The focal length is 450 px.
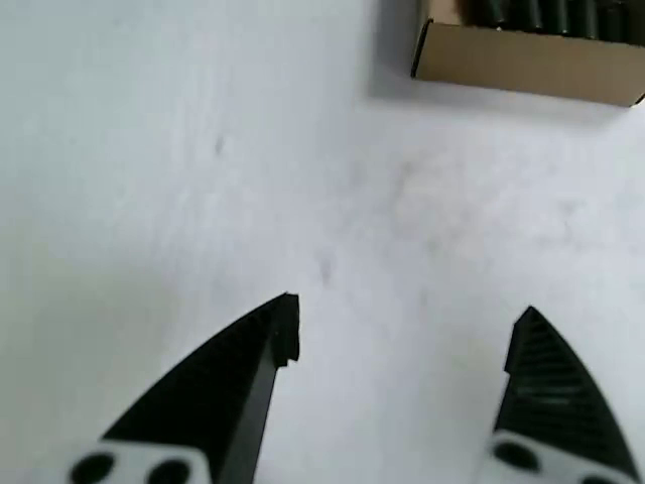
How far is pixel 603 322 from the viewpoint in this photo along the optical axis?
248 mm

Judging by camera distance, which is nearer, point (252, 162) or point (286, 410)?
point (286, 410)

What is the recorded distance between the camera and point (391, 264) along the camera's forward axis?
0.851 feet

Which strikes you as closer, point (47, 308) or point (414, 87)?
point (47, 308)

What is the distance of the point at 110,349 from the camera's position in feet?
0.80

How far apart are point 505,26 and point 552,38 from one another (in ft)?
0.16

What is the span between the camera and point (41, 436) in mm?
228

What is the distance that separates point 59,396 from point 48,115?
174 mm

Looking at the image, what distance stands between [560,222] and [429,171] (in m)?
0.08

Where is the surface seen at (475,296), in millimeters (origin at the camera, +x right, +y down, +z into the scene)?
(85, 31, 253)

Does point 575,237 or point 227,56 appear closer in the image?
point 575,237

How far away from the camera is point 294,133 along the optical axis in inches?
11.31

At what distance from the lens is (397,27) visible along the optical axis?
31.9 cm

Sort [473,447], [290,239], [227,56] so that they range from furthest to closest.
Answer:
[227,56] > [290,239] > [473,447]

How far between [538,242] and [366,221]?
100 mm

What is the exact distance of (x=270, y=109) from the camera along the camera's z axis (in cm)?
29.3

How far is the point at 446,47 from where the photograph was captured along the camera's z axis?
0.29 metres

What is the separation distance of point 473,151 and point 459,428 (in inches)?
6.36

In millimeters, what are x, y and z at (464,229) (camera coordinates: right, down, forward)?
(83, -7, 267)

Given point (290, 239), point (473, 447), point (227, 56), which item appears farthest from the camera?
point (227, 56)

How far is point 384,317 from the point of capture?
0.25m

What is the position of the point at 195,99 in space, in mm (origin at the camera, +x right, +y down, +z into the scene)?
(-83, -92, 295)

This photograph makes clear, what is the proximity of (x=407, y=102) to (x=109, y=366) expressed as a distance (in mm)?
236
